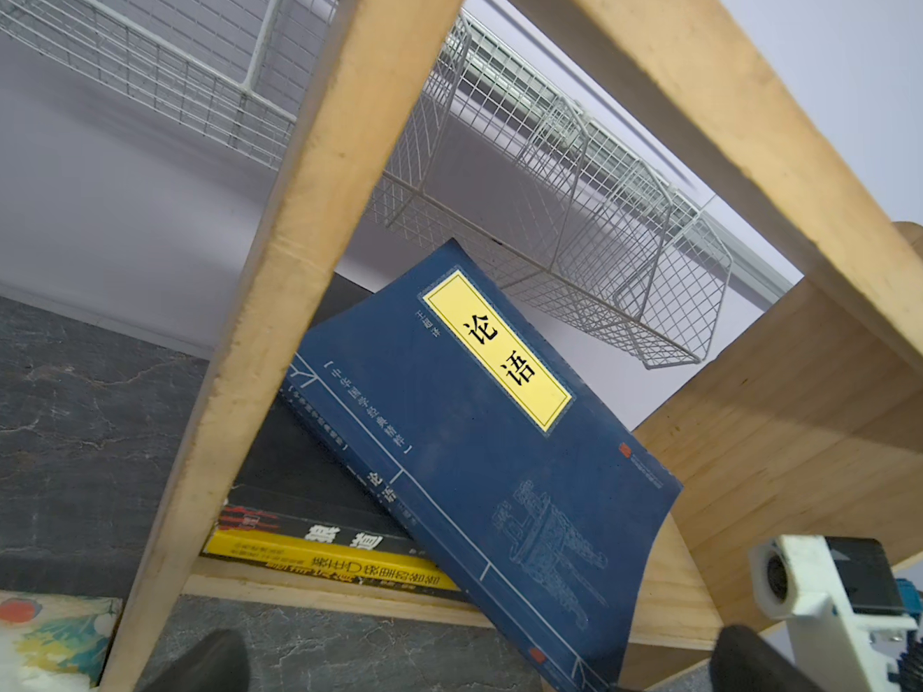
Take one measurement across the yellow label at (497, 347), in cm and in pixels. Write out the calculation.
Real span ≈ 9.2 cm
Edge pixels: (440, 282), (558, 416)
Span in the image = √((558 - 440)² + (416 - 282)²) = 179 px
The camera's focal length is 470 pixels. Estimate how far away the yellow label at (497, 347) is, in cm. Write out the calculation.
Distance = focal length × real span / span in the image = 470 × 9.2 / 179 = 24.2 cm
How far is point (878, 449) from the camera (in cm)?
31.5
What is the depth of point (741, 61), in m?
0.093
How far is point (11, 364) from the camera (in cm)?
39.7
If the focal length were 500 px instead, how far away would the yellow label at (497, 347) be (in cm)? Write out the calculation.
Distance = focal length × real span / span in the image = 500 × 9.2 / 179 = 25.7 cm
